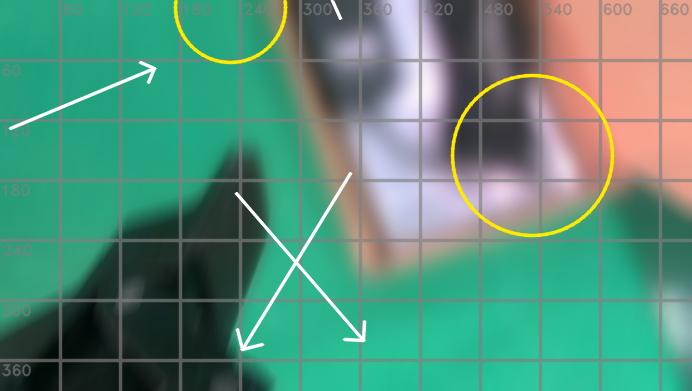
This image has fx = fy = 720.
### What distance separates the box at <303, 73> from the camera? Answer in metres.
Around 0.455 m.

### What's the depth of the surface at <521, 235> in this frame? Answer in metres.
Around 0.478 m.

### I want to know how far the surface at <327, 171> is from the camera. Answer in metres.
Around 0.451 m.

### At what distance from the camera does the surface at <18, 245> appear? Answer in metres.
Around 0.404 m.

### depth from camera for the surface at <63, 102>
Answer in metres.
Around 0.427 m.

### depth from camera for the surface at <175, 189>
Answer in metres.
Around 0.431 m.

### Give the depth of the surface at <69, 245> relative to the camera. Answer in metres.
Around 0.410 m.

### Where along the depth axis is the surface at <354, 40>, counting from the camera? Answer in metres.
Around 0.461 m.

